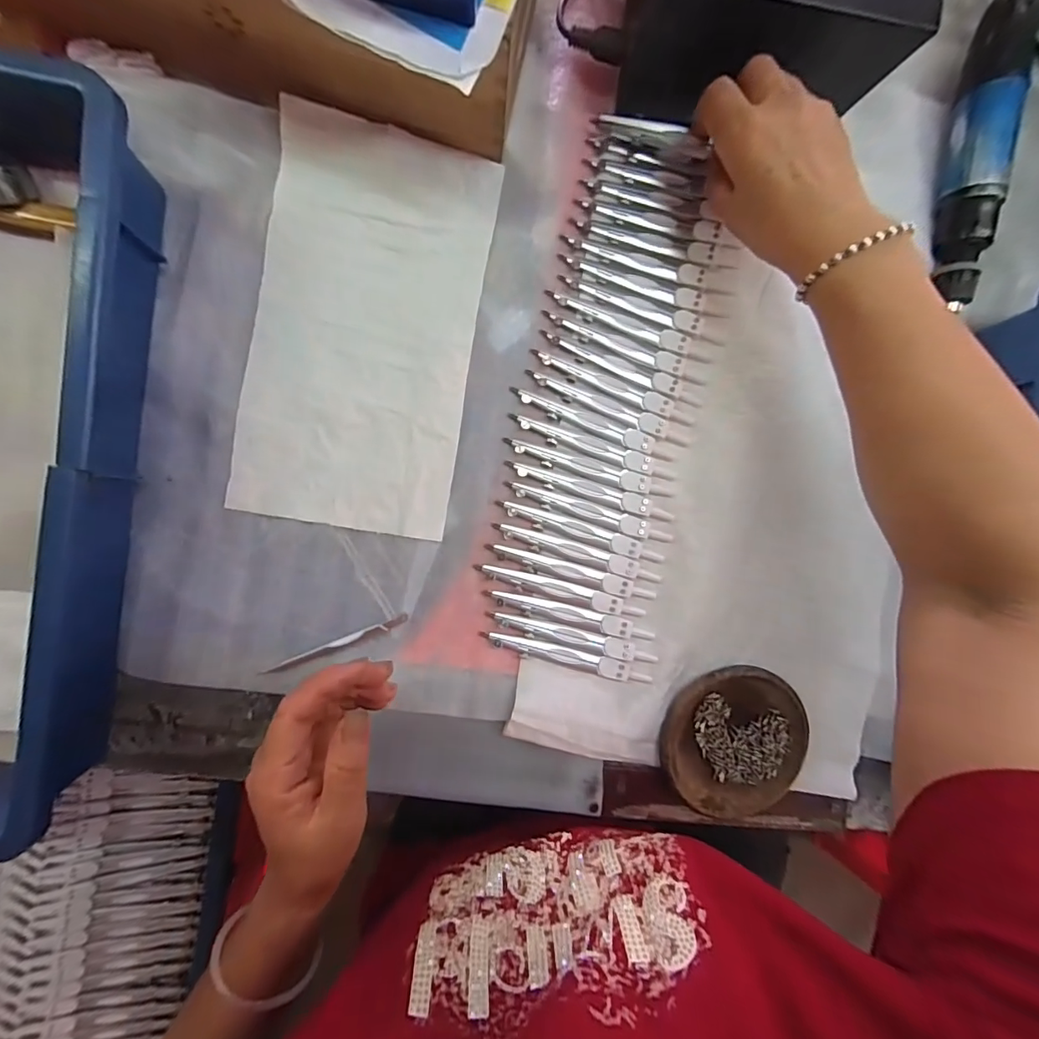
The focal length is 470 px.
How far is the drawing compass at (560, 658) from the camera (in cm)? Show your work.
Opposite edges: (486, 636), (651, 680)
Real size ≈ 12.7 cm
Apparent size = √((651 − 486)² + (680 − 636)²) = 171 px
Distance = focal length × real size / apparent size = 470 × 12.7 / 171 = 34.9 cm
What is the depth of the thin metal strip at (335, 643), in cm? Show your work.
Opposite edges: (265, 673), (408, 618)
Real size ≈ 11.0 cm
Apparent size = √((408 − 265)² + (673 − 618)²) = 153 px
Distance = focal length × real size / apparent size = 470 × 11.0 / 153 = 33.8 cm
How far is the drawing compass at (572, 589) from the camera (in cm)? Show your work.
Opposite edges: (478, 567), (645, 614)
Real size ≈ 12.9 cm
Apparent size = √((645 − 478)² + (614 − 567)²) = 173 px
Distance = focal length × real size / apparent size = 470 × 12.9 / 173 = 35.0 cm
